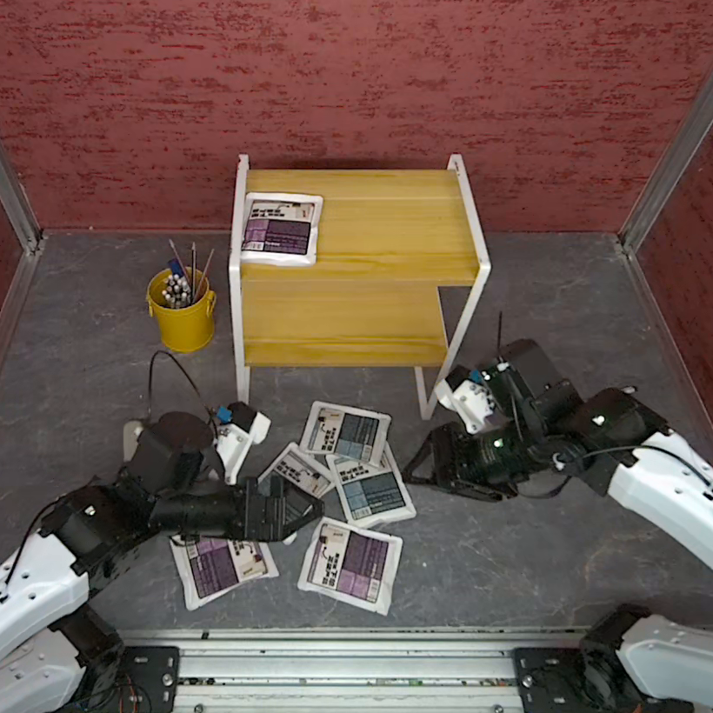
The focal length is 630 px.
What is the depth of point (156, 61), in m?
0.982
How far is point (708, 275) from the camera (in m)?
1.052
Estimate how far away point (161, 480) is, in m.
0.594
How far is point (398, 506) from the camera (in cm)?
88.7
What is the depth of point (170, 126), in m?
1.077
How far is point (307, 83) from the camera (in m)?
1.010
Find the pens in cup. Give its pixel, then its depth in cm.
(180, 291), 92.5 cm
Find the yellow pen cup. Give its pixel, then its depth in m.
(189, 329), 1.027 m
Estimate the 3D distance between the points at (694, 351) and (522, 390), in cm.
67.4
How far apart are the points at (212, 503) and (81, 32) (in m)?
0.724
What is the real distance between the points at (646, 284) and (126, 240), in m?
1.019
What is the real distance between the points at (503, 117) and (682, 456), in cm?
70.2
